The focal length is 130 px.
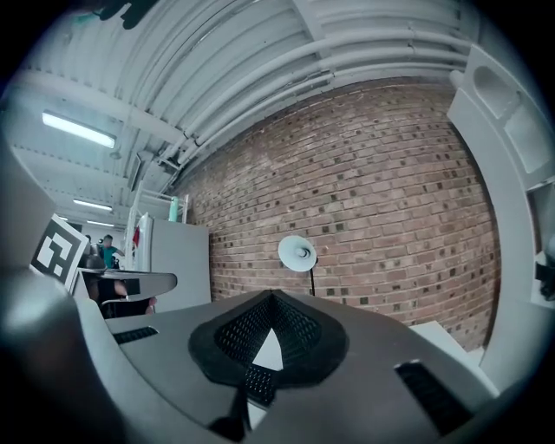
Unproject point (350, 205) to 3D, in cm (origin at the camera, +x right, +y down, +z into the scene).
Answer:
(40.6, -10.3, 67.1)

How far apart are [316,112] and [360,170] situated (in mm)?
642

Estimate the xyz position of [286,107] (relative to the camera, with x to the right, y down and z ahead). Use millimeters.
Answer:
(84, -1122, 1005)

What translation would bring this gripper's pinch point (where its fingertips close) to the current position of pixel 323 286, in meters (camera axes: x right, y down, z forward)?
(0.265, 0.297, 0.567)

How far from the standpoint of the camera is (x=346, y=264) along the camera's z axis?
640mm

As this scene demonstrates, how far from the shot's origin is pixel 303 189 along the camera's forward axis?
819mm

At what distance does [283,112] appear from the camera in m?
1.011

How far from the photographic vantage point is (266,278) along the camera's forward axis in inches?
33.30

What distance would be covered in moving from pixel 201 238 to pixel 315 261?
3.203ft

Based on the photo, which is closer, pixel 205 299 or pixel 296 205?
pixel 296 205

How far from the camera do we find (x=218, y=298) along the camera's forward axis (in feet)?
3.403

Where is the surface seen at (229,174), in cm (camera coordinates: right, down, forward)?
(-47.1, -48.4, 118.8)

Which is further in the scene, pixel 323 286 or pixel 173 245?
pixel 173 245

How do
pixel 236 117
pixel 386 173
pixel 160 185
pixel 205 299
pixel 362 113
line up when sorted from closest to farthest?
1. pixel 386 173
2. pixel 362 113
3. pixel 205 299
4. pixel 236 117
5. pixel 160 185

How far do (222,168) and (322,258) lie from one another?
1.272 m

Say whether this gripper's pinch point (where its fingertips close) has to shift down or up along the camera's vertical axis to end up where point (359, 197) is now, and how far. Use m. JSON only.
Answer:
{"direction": "up", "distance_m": 0.204}

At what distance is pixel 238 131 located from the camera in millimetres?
1251

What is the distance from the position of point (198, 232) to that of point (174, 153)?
117.4 cm

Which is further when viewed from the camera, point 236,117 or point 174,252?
point 236,117

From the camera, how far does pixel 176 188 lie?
1.859 metres

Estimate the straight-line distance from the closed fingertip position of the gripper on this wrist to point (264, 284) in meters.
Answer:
0.827

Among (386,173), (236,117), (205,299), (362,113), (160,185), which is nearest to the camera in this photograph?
(386,173)

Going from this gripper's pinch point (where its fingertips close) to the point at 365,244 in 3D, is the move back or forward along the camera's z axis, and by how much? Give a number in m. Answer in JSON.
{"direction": "forward", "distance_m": 0.503}

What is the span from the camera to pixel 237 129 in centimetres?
123.8

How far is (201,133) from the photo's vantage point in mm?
1152

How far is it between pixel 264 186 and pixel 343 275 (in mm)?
795

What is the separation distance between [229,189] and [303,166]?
70.3 centimetres
